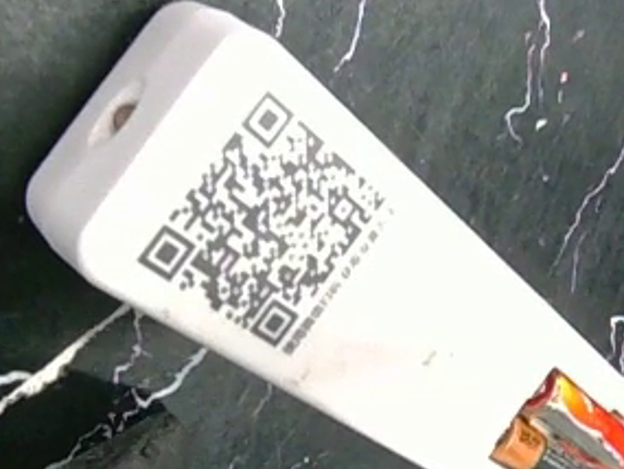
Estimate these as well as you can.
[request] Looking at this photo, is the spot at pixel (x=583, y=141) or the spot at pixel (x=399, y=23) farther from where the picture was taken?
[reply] The spot at pixel (x=583, y=141)
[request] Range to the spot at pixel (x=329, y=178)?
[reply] Around 4.9 inches
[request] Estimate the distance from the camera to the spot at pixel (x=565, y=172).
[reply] Around 7.1 inches
